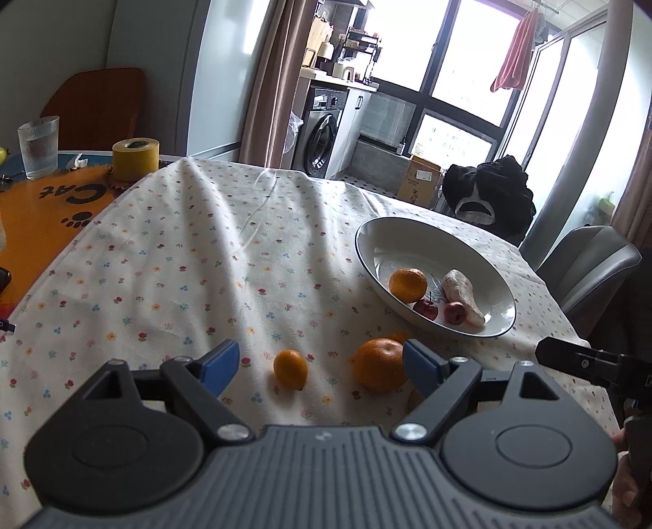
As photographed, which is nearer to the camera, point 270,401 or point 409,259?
point 270,401

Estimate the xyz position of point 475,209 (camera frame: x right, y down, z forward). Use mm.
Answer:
(658, -267, 1161)

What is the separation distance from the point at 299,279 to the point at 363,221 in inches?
7.15

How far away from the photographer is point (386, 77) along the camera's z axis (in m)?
2.396

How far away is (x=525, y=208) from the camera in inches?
41.43

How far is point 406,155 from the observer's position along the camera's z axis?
2.656 metres

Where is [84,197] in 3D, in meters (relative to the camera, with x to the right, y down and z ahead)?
(-0.338, -0.106, 0.326)

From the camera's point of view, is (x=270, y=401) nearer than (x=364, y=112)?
Yes

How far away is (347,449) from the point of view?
54 mm

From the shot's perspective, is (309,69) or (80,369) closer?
(80,369)

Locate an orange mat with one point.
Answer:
(49,212)

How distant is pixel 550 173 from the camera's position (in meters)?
1.229

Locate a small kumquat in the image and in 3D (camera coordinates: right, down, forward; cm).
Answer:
(290, 369), at (-2.1, 6.7, 20.0)

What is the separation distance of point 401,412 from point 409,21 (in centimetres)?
310.5

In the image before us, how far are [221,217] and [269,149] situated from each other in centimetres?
100.9

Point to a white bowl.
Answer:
[408,232]

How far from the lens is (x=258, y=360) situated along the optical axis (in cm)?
20.9

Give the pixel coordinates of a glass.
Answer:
(39, 147)

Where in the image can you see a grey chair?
(591, 269)

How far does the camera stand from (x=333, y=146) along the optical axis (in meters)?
2.172

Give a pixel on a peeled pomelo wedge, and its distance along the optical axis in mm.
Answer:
(463, 297), 307 mm

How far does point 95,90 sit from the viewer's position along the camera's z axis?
678mm

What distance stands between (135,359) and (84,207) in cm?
26.7
